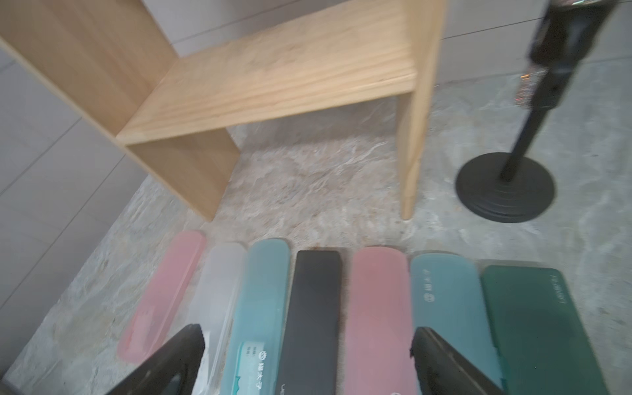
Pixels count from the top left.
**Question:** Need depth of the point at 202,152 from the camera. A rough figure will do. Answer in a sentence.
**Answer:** The z-distance from the camera to the point at 202,152 is 46cm.

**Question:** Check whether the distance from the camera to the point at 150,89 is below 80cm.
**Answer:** yes

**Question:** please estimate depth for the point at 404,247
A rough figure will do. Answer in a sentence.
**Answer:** The distance from the camera to the point at 404,247 is 33cm.

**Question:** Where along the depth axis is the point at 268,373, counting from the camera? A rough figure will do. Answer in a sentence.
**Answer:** The point at 268,373 has a depth from the camera of 29cm.

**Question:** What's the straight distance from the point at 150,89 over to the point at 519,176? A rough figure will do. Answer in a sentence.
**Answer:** The point at 150,89 and the point at 519,176 are 57cm apart.

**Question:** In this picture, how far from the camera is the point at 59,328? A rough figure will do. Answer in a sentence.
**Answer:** The range from the camera to the point at 59,328 is 46cm.

